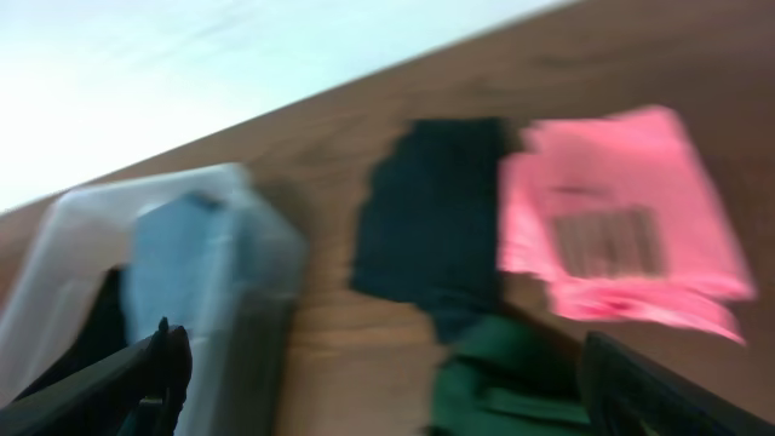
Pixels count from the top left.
the black garment near <424, 265> - width: 136 mm
